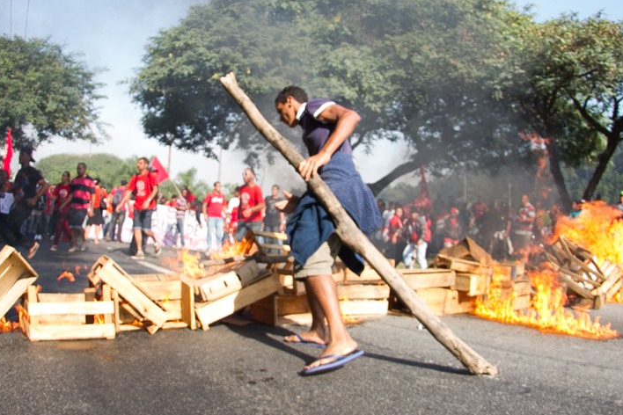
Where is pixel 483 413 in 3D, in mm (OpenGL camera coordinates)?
(828, -994, -2858)

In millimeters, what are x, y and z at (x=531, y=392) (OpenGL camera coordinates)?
(1207, -1014, -3249)

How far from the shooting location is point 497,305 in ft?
20.6

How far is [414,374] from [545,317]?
300 centimetres

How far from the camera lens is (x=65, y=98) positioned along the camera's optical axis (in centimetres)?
2357

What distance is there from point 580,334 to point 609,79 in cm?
1444

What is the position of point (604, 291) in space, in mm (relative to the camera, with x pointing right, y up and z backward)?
(3793, -1089, -7687)

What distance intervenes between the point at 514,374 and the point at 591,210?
8.10 meters

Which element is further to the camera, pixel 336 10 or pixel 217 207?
pixel 336 10

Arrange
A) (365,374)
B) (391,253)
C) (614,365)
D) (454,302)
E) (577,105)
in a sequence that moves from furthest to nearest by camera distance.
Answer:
(577,105) > (391,253) > (454,302) > (614,365) > (365,374)

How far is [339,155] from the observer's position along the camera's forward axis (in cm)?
393

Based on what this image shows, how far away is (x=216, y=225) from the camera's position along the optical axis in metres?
15.6

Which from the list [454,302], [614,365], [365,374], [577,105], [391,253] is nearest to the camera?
[365,374]

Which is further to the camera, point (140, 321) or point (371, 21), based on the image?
point (371, 21)

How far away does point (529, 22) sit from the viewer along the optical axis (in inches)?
859

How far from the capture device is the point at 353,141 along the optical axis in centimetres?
2315

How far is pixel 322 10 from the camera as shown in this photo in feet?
68.5

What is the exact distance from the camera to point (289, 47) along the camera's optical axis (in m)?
18.7

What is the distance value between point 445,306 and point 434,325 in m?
2.62

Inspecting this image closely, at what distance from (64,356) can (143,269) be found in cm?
606

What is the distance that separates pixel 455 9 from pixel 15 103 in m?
15.6

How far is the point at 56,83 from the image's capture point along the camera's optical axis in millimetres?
23407

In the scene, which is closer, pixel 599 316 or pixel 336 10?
pixel 599 316
